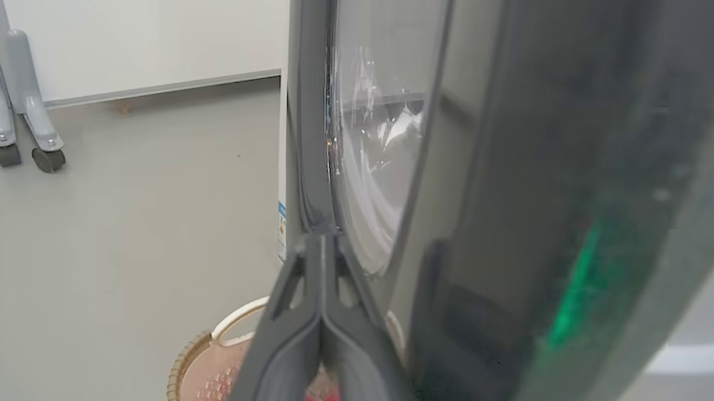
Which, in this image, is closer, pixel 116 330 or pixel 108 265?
pixel 116 330

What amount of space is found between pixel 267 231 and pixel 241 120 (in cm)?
55.5

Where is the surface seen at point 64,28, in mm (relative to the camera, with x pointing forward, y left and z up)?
(999, 657, 389)

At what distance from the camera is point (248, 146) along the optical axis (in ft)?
3.756

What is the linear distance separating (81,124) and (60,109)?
156 mm

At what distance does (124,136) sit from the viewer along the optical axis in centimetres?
117.0

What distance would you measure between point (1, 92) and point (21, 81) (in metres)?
0.059

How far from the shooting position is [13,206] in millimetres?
851

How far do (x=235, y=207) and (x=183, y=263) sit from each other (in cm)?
18.9

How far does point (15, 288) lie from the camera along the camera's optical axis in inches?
26.09

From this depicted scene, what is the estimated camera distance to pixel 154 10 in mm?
1098

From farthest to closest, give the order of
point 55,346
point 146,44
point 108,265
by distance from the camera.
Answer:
point 146,44 > point 108,265 > point 55,346

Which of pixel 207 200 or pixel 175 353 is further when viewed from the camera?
pixel 207 200

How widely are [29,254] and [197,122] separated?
0.645 m

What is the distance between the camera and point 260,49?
50.73 inches

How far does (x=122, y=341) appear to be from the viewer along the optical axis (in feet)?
1.943

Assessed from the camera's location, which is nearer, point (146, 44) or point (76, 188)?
point (76, 188)

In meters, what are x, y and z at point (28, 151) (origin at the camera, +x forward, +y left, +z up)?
(0.985, 0.750, 0.116)

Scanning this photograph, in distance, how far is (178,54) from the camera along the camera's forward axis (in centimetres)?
116.8

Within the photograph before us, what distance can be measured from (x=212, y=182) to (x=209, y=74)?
0.397m

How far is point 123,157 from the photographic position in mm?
1071

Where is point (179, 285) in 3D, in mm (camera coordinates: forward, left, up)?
(700, 282, -134)

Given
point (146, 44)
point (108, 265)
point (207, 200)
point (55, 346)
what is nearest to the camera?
point (55, 346)
